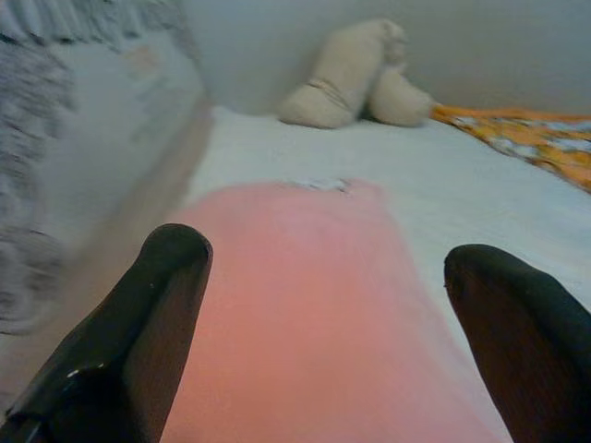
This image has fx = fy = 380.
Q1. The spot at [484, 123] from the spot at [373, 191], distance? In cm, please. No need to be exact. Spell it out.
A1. one hundred centimetres

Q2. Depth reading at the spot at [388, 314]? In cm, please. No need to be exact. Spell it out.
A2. twenty-two centimetres

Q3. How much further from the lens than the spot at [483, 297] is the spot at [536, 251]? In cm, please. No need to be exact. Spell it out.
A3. forty-five centimetres

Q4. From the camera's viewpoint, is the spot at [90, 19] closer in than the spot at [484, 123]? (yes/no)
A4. yes

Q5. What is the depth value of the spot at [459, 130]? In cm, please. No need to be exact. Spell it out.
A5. one hundred twelve centimetres

